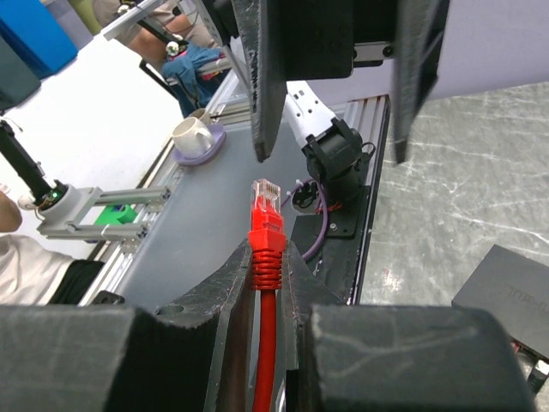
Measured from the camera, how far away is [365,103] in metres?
0.786

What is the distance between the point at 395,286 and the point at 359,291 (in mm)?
50

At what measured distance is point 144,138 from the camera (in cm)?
208.4

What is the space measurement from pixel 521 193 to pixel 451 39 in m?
0.337

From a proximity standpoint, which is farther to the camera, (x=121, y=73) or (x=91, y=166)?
(x=121, y=73)

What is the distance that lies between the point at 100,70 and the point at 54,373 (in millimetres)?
2268

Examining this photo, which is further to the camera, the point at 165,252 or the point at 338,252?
the point at 165,252

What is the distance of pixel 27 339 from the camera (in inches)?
1.27

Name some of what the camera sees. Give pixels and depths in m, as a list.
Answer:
- red plug (266, 206): 0.131 m

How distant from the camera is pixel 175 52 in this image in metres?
1.347

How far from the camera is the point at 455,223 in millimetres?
500

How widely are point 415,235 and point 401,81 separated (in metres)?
0.428

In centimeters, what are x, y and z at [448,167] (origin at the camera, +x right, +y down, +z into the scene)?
(28.6, -6.3, 57.4)

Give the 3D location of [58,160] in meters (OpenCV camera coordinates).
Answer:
(-1.160, -0.227, 1.746)

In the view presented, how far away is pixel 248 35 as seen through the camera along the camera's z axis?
0.471 feet

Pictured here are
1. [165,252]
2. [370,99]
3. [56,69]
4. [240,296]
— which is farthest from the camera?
[56,69]

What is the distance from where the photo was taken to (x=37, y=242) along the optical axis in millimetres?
974

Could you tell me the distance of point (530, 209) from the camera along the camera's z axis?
469mm
